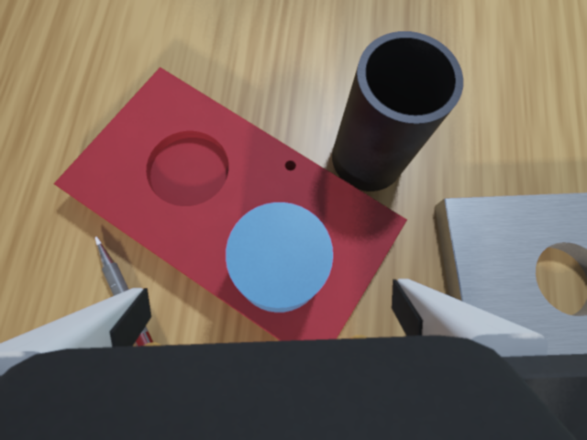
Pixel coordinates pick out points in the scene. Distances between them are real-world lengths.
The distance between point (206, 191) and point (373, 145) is 8.6 cm.
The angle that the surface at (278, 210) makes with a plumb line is 90°.
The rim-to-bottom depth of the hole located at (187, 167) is 0.7 cm.
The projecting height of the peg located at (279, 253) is 3.4 cm.
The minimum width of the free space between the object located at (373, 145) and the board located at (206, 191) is 0.6 cm.
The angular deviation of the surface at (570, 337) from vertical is 90°.
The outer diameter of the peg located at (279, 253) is 4.1 cm.
